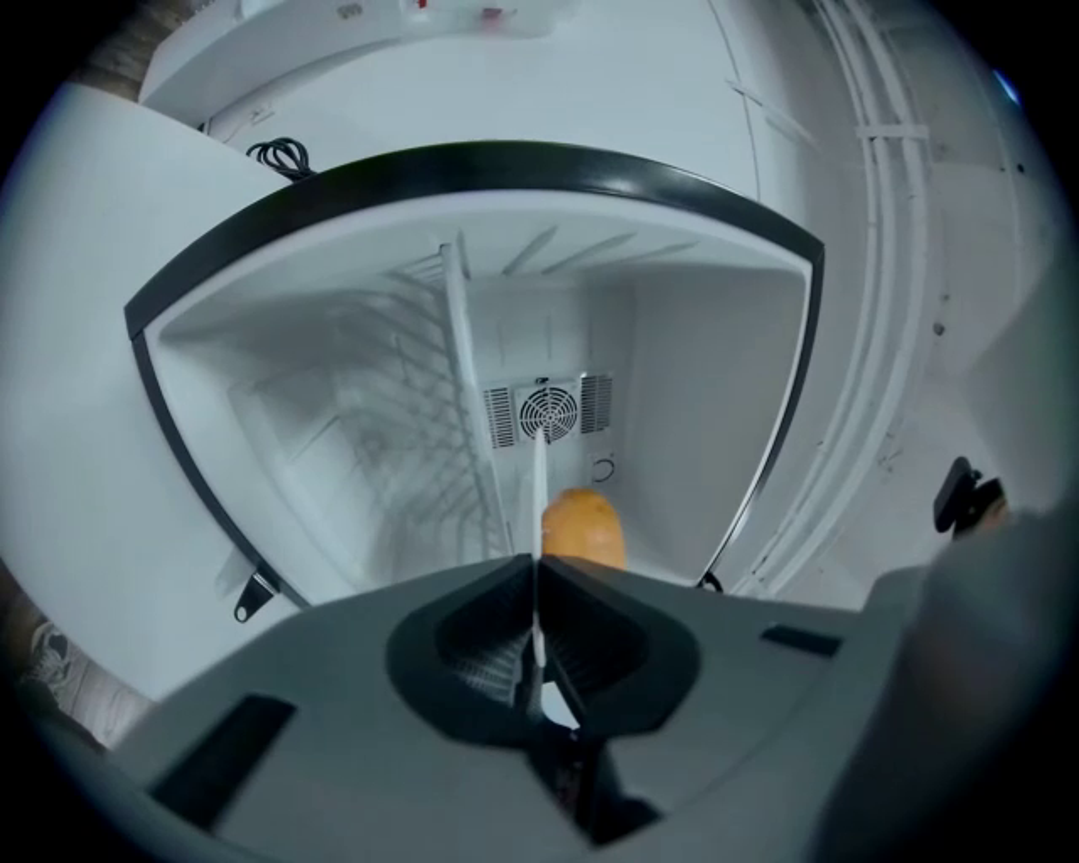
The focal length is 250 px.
1. For my lab report, what is the width of the fan grille at (548, 408)? Reply in plain English.
To fit around the fan grille at (548, 408), the fingers should spread 7.6 cm.
2. Calculate the distance from the fan grille at (548, 408) to the fan vent at (597, 388). Reply in plain English.
The fan grille at (548, 408) and the fan vent at (597, 388) are 7.5 cm apart.
